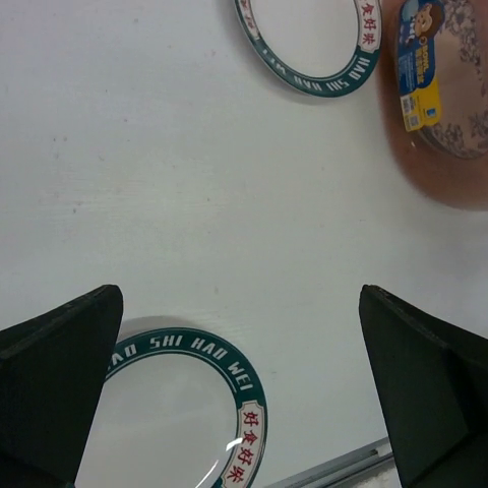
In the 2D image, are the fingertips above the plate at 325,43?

no

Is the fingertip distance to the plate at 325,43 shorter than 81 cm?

yes

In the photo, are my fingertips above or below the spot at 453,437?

above

